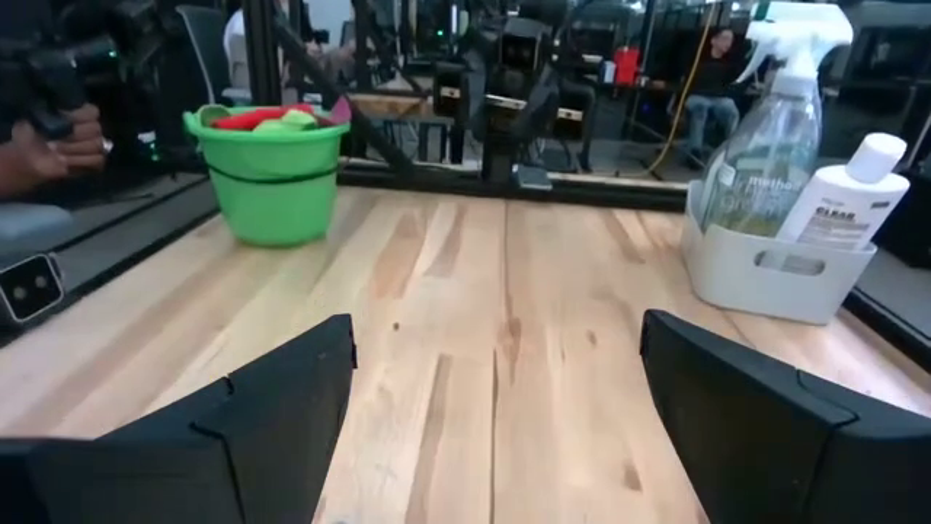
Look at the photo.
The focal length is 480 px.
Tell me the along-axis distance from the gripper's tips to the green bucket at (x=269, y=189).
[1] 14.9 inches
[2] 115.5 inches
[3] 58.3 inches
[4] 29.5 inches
1
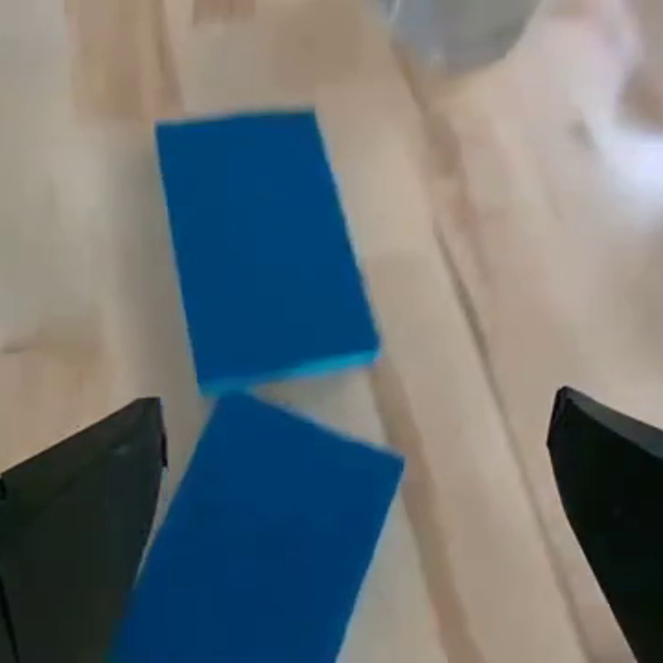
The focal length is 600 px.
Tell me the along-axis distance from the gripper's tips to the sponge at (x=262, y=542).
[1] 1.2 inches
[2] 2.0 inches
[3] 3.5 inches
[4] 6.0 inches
2
